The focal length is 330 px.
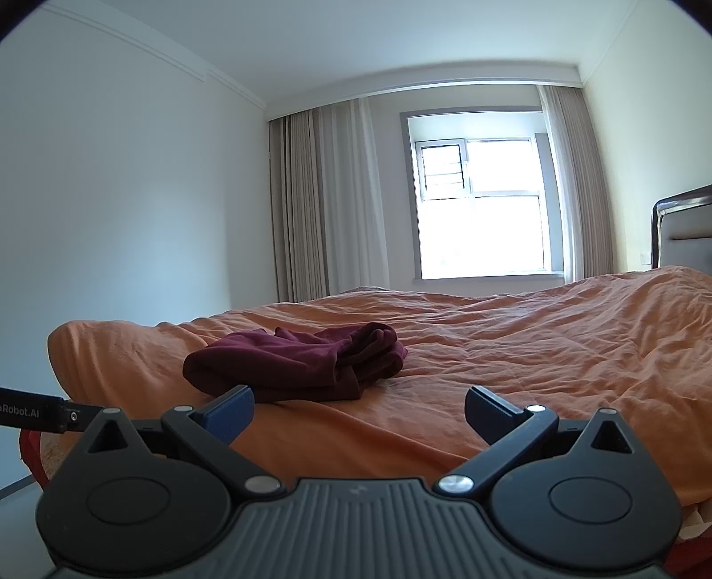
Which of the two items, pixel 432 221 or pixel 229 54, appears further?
pixel 432 221

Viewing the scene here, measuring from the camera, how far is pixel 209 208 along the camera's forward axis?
7.520ft

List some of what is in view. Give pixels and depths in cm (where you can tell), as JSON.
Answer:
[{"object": "headboard", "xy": [681, 231]}, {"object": "bright window", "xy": [480, 209]}, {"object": "duvet", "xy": [534, 347], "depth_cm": 49.1}]

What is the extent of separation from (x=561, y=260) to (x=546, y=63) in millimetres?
2015

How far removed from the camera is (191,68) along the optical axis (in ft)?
5.957

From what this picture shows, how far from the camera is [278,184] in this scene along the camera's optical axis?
10.299 feet

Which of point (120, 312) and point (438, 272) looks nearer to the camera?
point (120, 312)

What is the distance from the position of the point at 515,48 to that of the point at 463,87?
2.371 ft

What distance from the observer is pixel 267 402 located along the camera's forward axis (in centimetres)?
34.0

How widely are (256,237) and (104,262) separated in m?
1.614

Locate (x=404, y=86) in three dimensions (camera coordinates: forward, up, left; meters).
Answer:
(2.571, 2.119, -0.429)

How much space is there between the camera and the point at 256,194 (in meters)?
2.907

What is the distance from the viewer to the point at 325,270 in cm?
316.0

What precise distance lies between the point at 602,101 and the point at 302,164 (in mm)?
2930

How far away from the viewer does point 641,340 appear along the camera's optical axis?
0.406 m

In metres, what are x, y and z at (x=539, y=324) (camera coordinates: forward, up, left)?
(0.629, -0.027, -0.382)

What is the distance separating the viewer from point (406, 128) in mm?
2860

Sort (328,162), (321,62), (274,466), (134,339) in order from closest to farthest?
(274,466)
(134,339)
(321,62)
(328,162)
